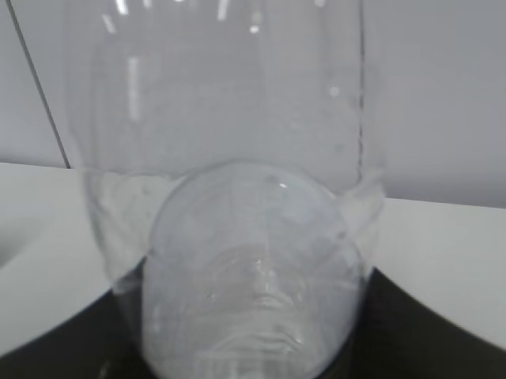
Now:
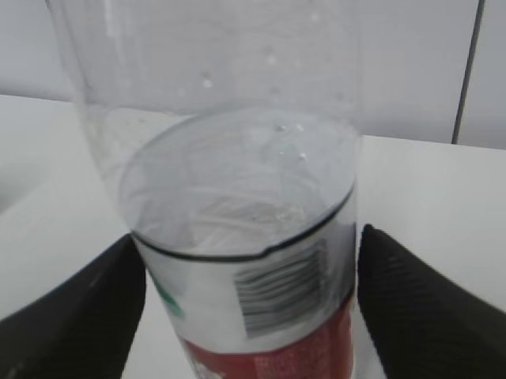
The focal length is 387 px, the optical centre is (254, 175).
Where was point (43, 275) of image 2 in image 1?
[44, 313]
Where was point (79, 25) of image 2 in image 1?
[67, 107]
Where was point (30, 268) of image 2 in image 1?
[32, 308]
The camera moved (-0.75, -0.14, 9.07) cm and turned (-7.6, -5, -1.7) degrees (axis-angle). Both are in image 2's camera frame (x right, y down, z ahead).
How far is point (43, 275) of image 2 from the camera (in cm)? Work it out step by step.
In image 1: (44, 313)
Lens distortion: small
With the camera's turn undone = (44, 313) rotated by (7.6, 5, 1.7) degrees = (89, 248)
Disparity in x = 89 - 43 = 46 px
Pixels from centre = 89 - 254 = -165 px
Depth = (focal length * move right - pixels from centre * move ahead) / disparity = (387 * (-0.75) - (-165) * 9.07) / 46 = (-290.25 - (-1496.55)) / 46 = 1206.3 / 46 = 26.2 cm
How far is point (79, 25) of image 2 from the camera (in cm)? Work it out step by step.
In image 1: (67, 107)
Lens distortion: small
With the camera's turn undone = (67, 107) rotated by (7.6, 5, 1.7) degrees = (105, 51)
Disparity in x = 105 - 79 = 26 px
Pixels from centre = 105 - 254 = -149 px
Depth = (focal length * move right - pixels from centre * move ahead) / disparity = (387 * (-0.75) - (-149) * 9.07) / 26 = (-290.25 - (-1351.43)) / 26 = 1061.18 / 26 = 40.8 cm
